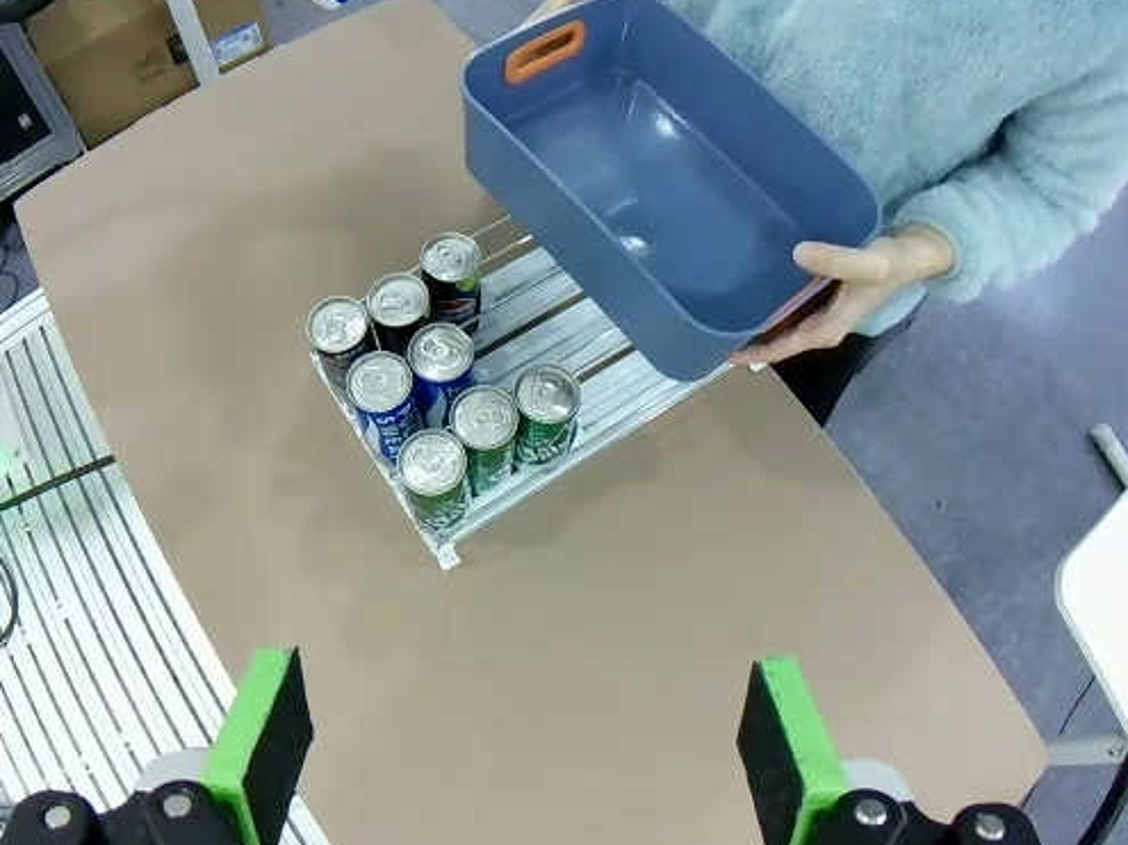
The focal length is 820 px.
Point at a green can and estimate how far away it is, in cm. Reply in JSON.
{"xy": [431, 458], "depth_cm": 60.7}
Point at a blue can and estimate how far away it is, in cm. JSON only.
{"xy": [381, 383], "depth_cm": 62.7}
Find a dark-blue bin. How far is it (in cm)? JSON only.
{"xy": [643, 156], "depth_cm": 63.6}
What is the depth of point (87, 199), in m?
0.86
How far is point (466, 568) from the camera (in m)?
0.72
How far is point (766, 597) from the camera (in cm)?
71.1
